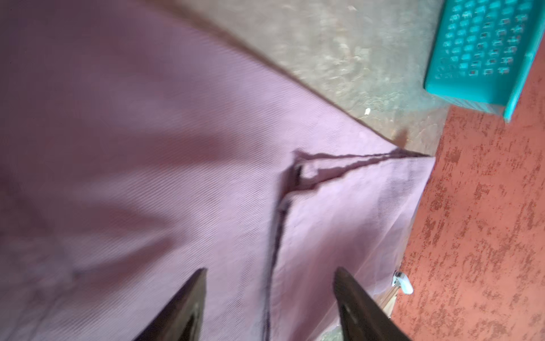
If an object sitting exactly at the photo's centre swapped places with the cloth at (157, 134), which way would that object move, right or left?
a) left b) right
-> a
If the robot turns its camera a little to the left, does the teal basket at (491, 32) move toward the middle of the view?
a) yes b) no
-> b
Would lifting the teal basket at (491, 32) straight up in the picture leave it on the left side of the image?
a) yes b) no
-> b
